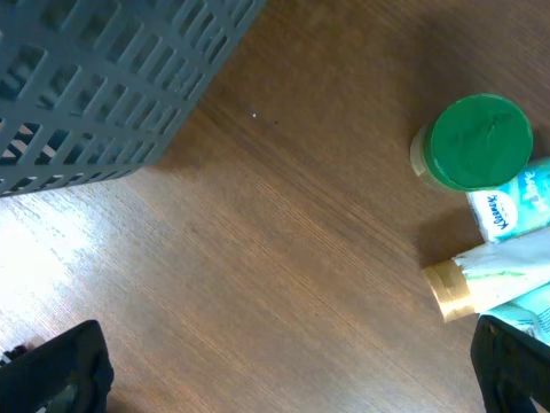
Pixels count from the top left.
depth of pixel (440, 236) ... 33 centimetres
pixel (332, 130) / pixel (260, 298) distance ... 18 centimetres
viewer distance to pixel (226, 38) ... 32 centimetres
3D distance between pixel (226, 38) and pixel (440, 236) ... 26 centimetres
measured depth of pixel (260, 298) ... 37 centimetres
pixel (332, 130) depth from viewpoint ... 35 centimetres
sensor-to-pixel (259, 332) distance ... 37 centimetres
